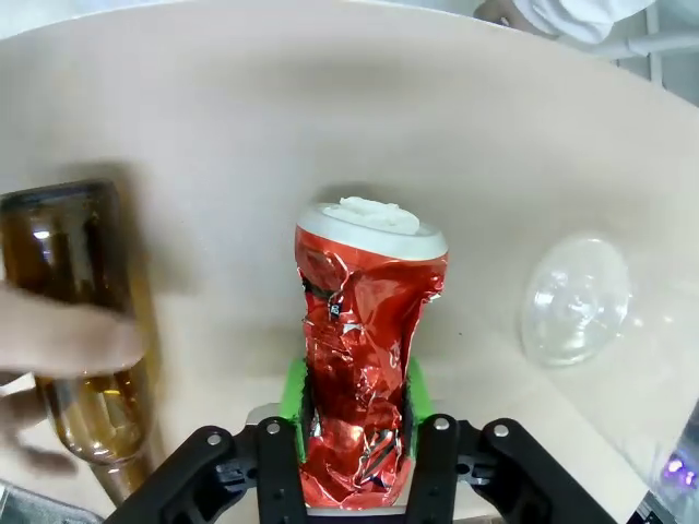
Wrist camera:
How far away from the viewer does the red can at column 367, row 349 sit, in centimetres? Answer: 12.5
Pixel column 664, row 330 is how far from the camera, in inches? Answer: 8.2
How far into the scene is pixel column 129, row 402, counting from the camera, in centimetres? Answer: 14.9
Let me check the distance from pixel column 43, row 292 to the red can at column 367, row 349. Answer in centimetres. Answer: 12.2
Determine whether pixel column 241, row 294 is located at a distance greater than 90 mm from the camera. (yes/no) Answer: yes
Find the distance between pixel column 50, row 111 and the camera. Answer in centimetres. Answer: 13.6
